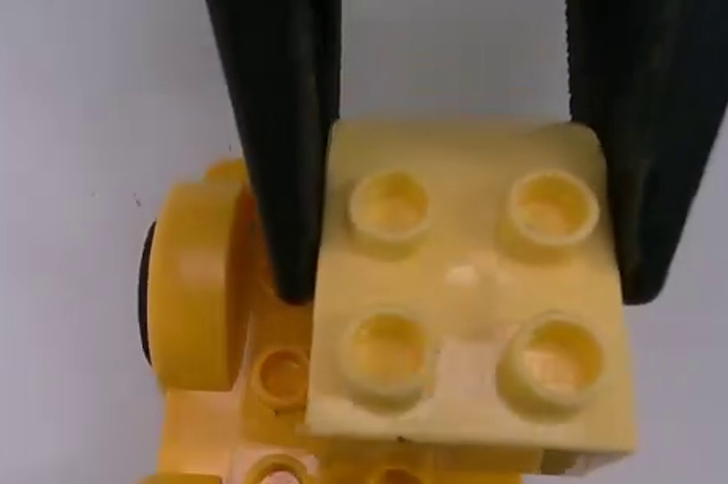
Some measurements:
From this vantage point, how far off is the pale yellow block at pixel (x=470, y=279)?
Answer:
6.6cm
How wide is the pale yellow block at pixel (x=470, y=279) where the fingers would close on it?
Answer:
3.2cm
